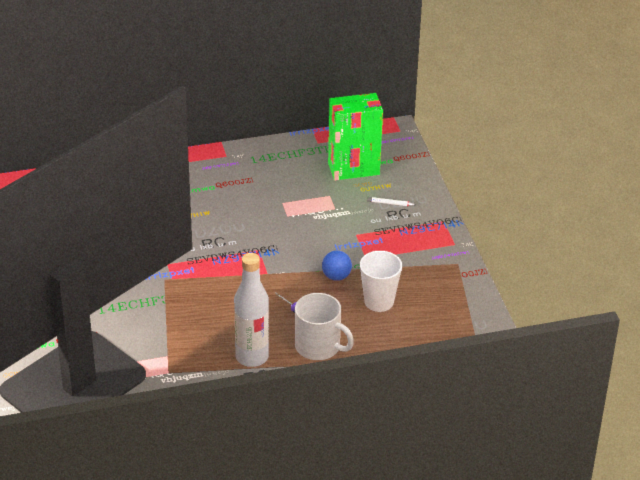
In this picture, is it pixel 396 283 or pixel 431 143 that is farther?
pixel 431 143

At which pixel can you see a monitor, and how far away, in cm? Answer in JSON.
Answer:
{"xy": [89, 252], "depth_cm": 290.1}

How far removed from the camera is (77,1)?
10.797 feet

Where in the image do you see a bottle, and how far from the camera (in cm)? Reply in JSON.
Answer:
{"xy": [251, 315], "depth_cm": 300.4}

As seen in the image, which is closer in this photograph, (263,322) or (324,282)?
(263,322)

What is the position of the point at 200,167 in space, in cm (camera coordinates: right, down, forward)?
(-24.3, -14.8, 351.9)

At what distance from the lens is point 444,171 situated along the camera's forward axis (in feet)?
16.053

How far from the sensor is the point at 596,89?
17.077 ft

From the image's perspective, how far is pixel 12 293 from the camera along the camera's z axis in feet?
9.192

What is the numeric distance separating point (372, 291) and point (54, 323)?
0.598m

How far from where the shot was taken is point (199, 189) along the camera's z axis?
3.465 m

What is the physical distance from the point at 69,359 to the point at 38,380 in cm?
11.7

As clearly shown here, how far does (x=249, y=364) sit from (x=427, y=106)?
218.1 cm

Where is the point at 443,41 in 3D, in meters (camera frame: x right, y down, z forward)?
(0.385, -0.619, 5.386)

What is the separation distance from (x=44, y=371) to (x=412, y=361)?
76.1cm

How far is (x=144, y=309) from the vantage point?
3197 mm

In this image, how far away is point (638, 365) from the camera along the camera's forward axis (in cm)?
431.5

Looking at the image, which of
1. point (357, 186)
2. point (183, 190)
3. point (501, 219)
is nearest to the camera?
point (183, 190)

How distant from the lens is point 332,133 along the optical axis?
11.308ft
